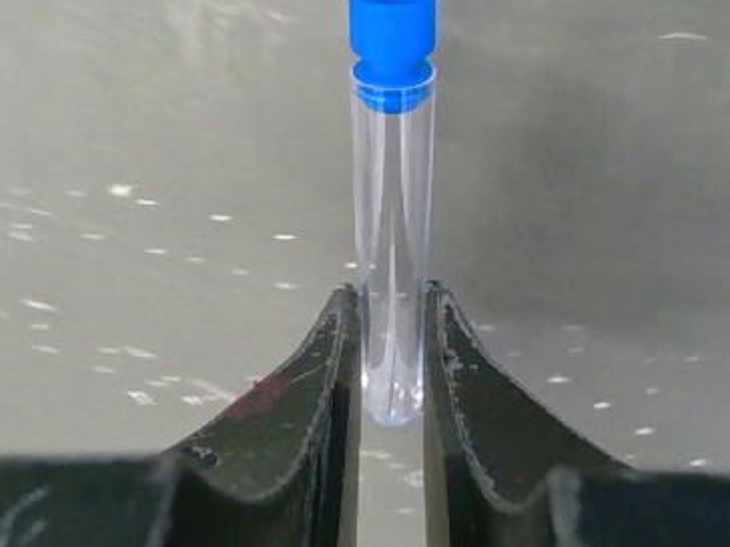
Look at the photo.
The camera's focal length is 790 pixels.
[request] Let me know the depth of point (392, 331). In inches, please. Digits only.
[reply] 6.1
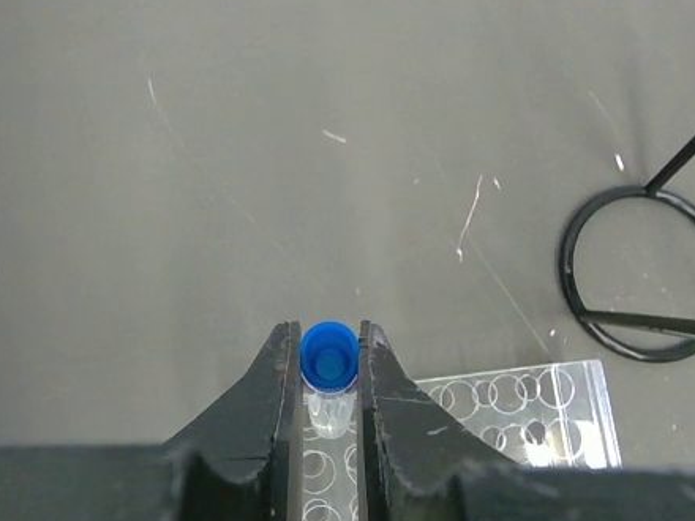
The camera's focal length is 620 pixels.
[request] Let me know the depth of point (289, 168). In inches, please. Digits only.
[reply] 11.0
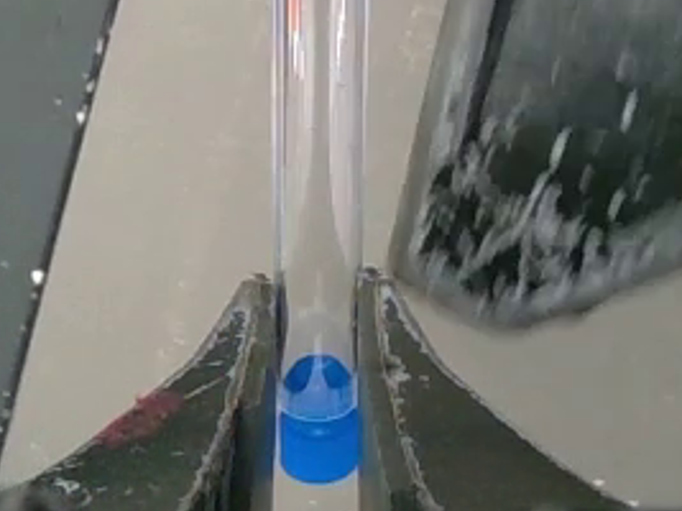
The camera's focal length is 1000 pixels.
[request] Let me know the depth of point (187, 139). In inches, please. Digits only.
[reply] 12.4
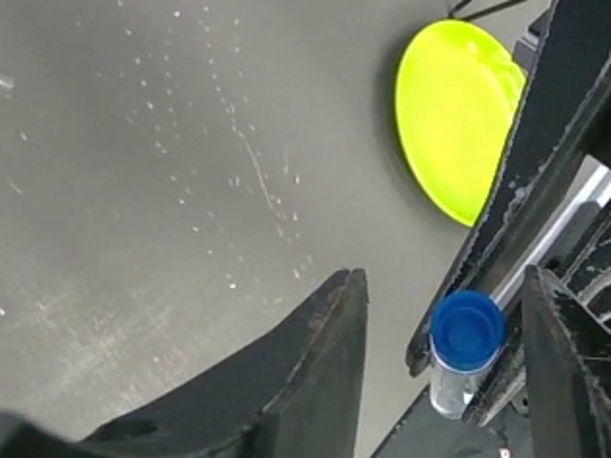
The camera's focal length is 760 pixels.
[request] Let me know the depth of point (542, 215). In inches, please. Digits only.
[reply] 6.3
